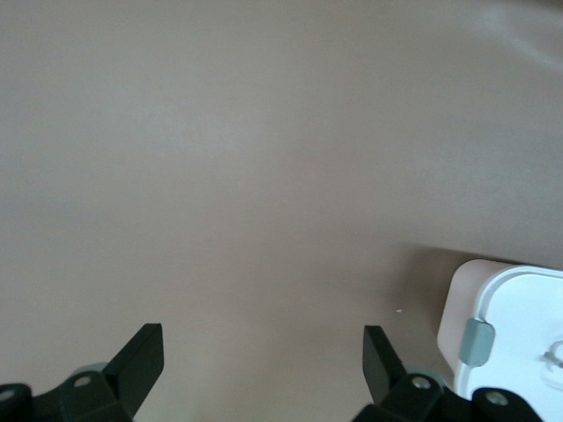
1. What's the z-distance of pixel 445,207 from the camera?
around 60.1 cm
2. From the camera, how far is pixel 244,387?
around 65.7 cm
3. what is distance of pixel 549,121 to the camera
around 57.7 cm
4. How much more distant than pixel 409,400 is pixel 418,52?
around 47.3 cm
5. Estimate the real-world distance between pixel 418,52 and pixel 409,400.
around 60.6 cm
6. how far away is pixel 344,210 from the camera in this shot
around 60.8 cm
